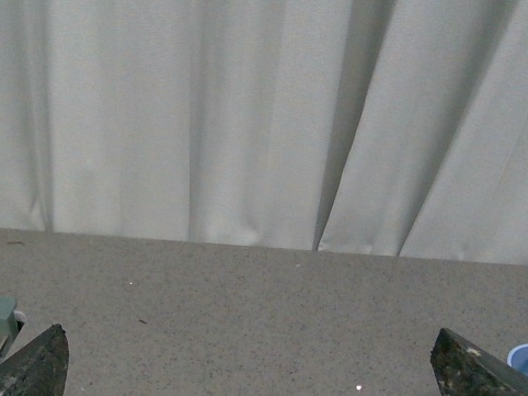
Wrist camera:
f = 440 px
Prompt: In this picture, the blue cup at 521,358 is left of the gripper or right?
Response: right

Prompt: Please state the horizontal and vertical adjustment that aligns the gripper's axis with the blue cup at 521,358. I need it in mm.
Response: 244 mm right / 172 mm down

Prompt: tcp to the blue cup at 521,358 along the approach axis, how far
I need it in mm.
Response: 184 mm

